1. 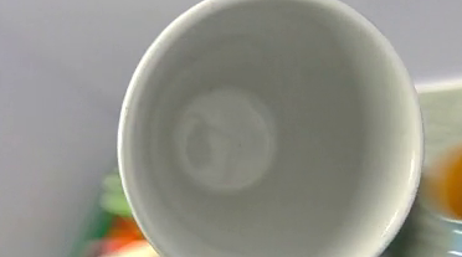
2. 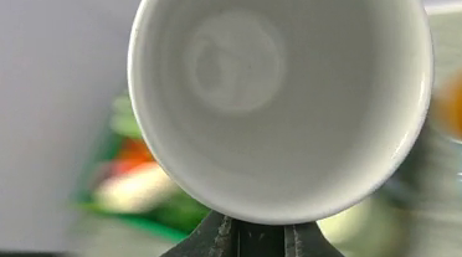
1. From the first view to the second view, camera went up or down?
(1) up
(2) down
2
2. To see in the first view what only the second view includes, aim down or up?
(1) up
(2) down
2
